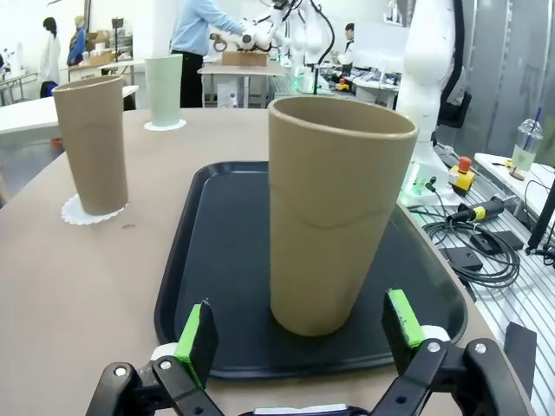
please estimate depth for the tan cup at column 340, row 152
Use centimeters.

14.0 centimeters

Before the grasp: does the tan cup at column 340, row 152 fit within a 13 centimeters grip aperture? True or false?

True

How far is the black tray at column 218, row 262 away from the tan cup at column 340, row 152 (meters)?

0.190 meters

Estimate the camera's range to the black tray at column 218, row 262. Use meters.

0.293 meters

